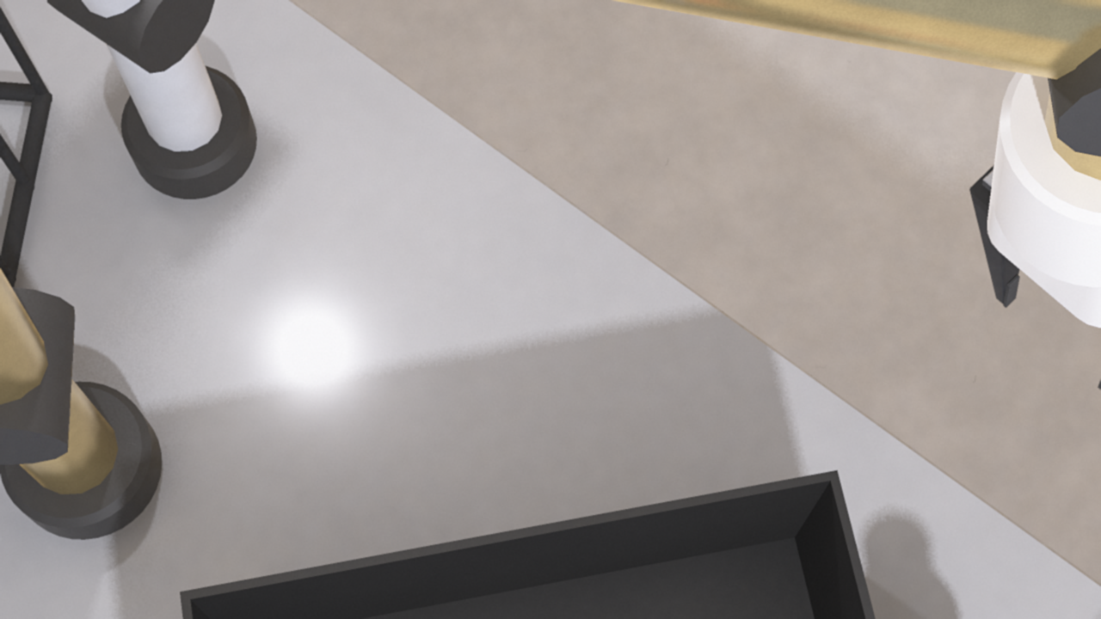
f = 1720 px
Compute the depth of the spot at (76, 355) in camera coordinates. Use a full sentence.
The estimated depth of the spot at (76, 355) from the camera is 0.926 m.

I need to know which of the spot at (728, 170) and the spot at (626, 452) is farther from the camera. Use a full sentence.
In this photo, of the spot at (728, 170) and the spot at (626, 452), the more distant one is the spot at (728, 170).

the spot at (911, 533) or the spot at (869, 253) nearer to camera
Use a full sentence.
Weighing the spot at (911, 533) against the spot at (869, 253) for camera distance, the nearer is the spot at (911, 533).

Distance of the spot at (21, 484) from the lens? Use a full sentence.
In camera coordinates, the spot at (21, 484) has a depth of 0.865 m.

What's the 3D distance the spot at (626, 452) to the spot at (24, 475)? Use a full sentence.
As the crow flies, the spot at (626, 452) to the spot at (24, 475) is 0.308 m.

